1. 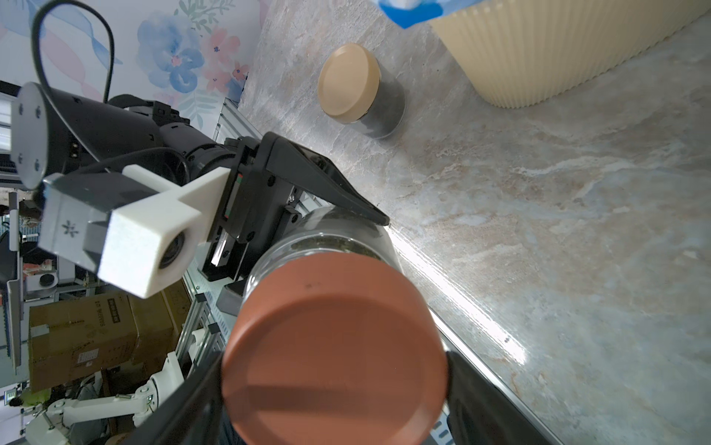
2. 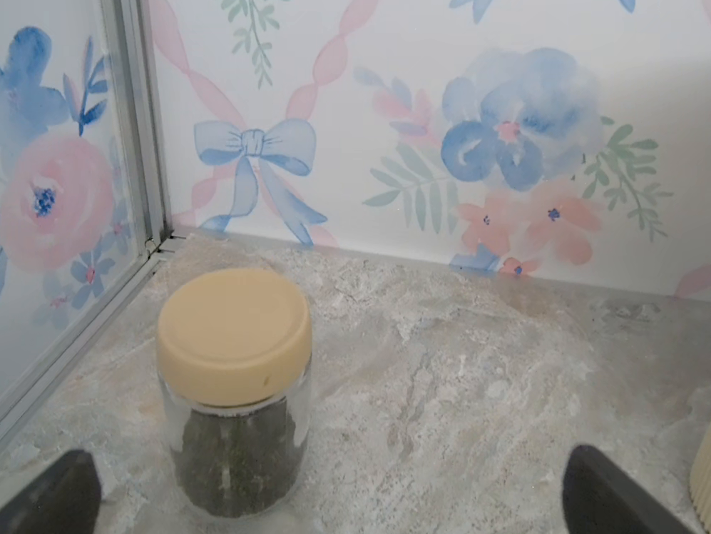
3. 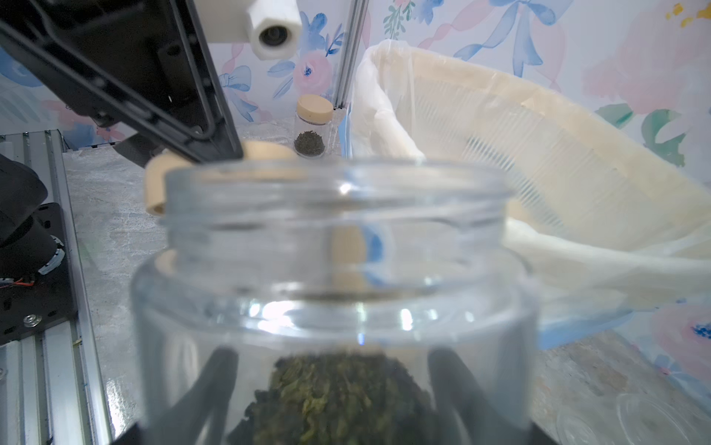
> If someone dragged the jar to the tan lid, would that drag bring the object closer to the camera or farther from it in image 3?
farther
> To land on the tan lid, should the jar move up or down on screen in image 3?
up
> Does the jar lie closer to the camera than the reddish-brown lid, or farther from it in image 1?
farther
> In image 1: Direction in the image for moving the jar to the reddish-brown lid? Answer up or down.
down
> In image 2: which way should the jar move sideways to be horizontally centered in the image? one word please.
right
